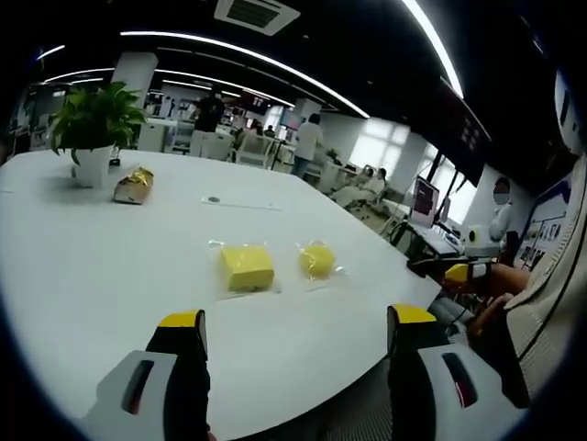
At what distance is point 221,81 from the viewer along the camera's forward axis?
459.3 centimetres

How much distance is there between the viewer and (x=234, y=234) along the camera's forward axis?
465 millimetres

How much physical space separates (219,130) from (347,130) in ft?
14.212

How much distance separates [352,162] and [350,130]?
1.086 meters

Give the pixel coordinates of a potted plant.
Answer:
(92, 124)

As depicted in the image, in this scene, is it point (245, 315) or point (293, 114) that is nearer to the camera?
point (245, 315)

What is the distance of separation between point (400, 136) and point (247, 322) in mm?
5726

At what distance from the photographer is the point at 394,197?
454.9 centimetres

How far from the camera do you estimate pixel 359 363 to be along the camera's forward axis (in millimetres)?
245

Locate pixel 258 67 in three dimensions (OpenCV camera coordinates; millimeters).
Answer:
(-1094, -4309, 4123)

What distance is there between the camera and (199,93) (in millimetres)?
4528

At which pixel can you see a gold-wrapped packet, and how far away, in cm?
[134,185], 37.1 cm

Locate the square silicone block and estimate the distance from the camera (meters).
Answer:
[245,266], 0.317 meters

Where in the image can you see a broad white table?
[110,266]

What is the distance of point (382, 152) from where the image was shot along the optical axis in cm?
493.0

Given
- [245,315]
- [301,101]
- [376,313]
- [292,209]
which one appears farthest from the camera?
[301,101]

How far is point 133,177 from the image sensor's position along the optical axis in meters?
0.371

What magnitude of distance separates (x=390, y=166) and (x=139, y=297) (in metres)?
5.567

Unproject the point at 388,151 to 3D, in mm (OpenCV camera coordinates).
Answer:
(2566, -1973, 4795)

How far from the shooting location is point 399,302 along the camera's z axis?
434mm

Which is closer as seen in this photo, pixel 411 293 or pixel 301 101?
pixel 411 293
